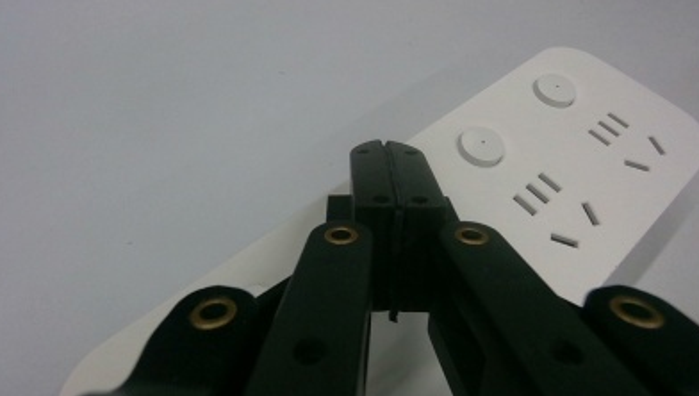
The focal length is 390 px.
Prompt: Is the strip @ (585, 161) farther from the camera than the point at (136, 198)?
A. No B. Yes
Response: A

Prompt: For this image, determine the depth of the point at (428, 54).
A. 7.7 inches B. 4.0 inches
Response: A

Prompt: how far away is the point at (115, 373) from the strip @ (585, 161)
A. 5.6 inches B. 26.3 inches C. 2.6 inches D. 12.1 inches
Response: A

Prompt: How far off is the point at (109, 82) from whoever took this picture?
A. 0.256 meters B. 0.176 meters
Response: B

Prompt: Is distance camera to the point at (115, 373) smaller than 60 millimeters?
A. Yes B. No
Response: B

